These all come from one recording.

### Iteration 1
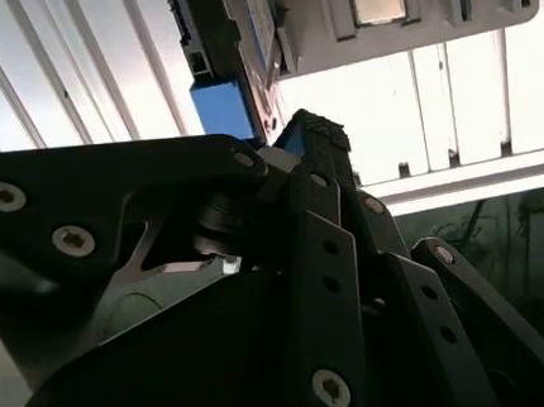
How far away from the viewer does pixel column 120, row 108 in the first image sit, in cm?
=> 38.9 cm

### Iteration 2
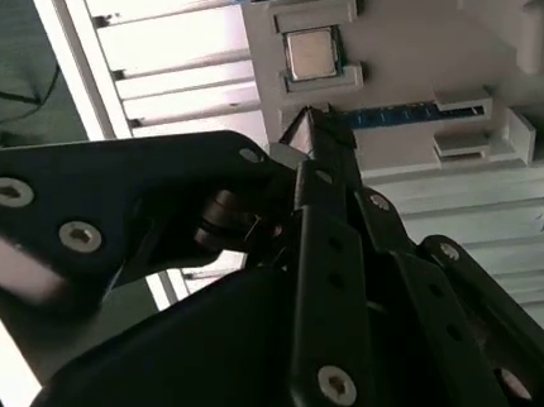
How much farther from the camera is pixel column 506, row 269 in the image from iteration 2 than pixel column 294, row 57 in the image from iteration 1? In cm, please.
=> 13.1 cm
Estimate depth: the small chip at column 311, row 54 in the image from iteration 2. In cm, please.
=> 33.6 cm

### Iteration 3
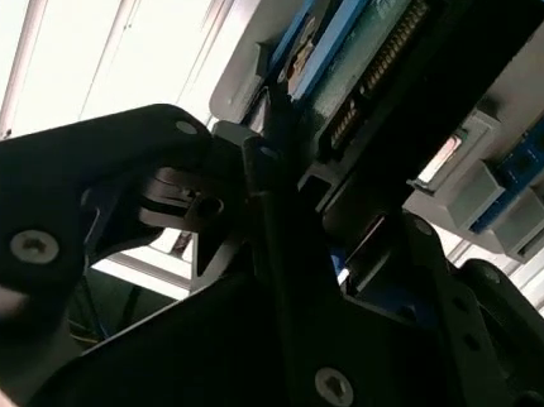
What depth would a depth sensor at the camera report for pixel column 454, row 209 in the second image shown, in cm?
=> 42.0 cm
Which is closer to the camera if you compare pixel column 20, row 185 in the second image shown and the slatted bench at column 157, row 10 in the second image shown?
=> pixel column 20, row 185 in the second image shown

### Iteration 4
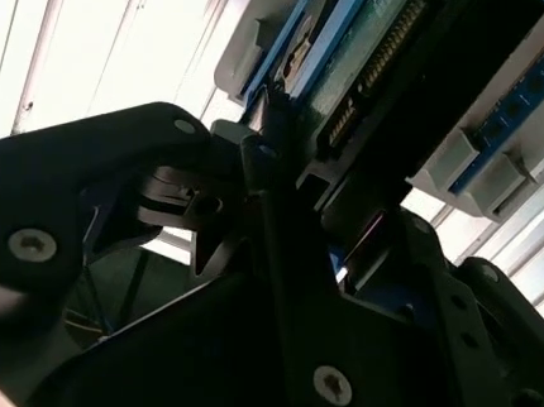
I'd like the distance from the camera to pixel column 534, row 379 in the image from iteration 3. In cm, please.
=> 9.8 cm
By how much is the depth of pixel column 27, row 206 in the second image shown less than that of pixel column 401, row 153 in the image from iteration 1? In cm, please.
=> 32.1 cm

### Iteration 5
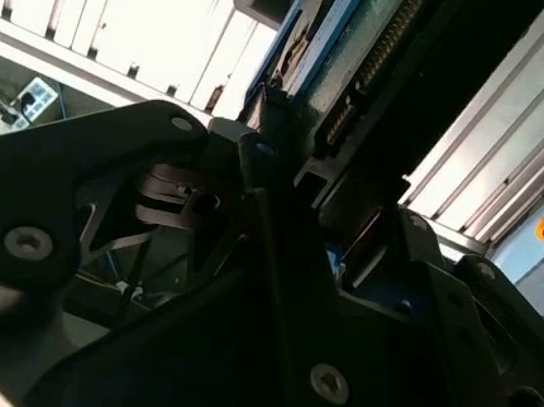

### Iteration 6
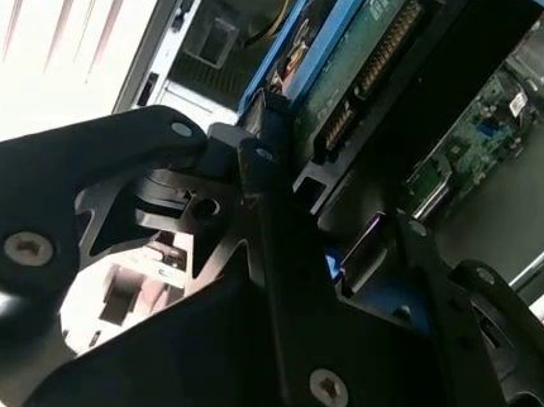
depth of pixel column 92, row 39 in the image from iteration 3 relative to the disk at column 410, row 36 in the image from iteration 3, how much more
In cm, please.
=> 15.2 cm
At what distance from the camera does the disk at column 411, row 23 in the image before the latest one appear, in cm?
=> 10.3 cm
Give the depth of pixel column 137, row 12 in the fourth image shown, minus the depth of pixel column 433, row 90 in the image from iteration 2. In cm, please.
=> -7.7 cm
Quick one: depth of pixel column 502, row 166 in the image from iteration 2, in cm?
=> 39.4 cm
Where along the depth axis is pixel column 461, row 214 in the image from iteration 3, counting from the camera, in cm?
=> 28.0 cm
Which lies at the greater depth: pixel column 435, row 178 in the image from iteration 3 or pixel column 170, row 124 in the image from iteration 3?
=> pixel column 435, row 178 in the image from iteration 3
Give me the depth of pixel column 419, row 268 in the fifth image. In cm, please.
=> 10.4 cm
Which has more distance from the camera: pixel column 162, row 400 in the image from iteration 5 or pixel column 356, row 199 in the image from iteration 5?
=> pixel column 356, row 199 in the image from iteration 5
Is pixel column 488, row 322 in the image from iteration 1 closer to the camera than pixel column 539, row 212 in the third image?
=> yes
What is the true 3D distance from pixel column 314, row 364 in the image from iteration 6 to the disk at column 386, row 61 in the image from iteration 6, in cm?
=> 7.2 cm
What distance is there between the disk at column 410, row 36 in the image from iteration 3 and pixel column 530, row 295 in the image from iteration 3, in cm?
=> 30.4 cm
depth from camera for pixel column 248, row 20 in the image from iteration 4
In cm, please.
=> 27.4 cm
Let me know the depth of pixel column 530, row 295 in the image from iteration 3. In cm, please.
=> 34.5 cm
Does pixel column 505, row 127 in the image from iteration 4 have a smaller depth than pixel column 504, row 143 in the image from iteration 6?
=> yes
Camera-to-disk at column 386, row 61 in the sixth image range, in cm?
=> 11.2 cm
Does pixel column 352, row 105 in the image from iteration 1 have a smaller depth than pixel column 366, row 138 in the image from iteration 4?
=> no
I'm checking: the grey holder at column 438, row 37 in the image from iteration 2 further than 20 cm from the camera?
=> yes
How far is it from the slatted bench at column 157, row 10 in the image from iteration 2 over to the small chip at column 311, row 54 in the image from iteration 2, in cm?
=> 11.2 cm
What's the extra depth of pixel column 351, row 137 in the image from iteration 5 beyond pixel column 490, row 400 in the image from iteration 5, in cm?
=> 3.9 cm
